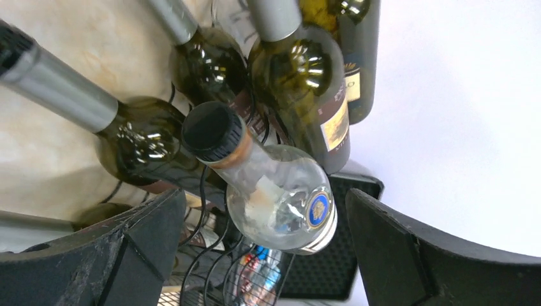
the wine bottle located at column 295, row 53 ahead of fingertips along the gripper's axis = 8.6 cm
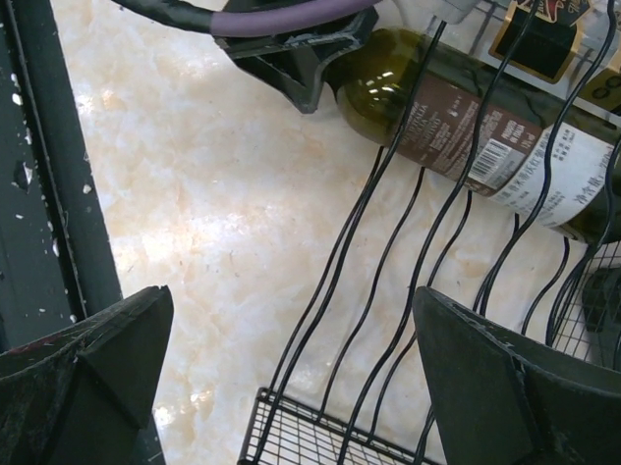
the brown label located at column 436, row 139 ahead of fingertips along the gripper's axis = 13.5 cm
